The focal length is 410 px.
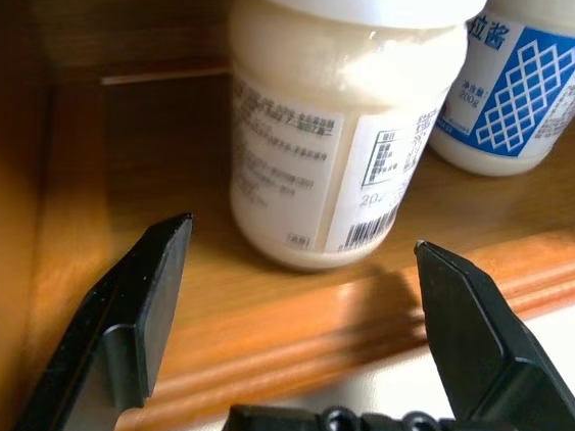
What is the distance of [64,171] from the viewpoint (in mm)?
154

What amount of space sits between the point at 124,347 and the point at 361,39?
0.231ft

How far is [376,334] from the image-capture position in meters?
0.11

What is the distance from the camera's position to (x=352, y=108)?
82mm

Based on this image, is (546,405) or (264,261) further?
(264,261)

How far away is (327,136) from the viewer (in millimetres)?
86

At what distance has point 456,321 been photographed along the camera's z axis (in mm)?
89

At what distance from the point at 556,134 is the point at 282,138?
12.5 cm

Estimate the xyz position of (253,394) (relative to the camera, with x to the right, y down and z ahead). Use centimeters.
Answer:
(-0.9, 4.5, 10.2)

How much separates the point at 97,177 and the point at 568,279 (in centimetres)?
17.2

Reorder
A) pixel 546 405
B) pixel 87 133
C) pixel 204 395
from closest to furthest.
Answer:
pixel 546 405 → pixel 204 395 → pixel 87 133

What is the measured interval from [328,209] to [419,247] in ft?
0.09

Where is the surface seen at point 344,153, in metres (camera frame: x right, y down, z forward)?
(0.013, -0.014, 0.089)

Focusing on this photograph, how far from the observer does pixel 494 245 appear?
143mm

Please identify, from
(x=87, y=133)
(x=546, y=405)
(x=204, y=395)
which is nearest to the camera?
(x=546, y=405)

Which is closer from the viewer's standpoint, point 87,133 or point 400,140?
point 400,140

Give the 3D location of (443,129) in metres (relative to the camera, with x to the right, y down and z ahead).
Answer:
(0.065, -0.036, 0.168)

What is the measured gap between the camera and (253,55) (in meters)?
0.08

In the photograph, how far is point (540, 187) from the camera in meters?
0.17

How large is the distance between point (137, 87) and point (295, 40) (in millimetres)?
144

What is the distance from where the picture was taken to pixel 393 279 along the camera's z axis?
126 millimetres

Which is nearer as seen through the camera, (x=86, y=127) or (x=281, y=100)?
(x=281, y=100)

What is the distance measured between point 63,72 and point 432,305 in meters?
0.19
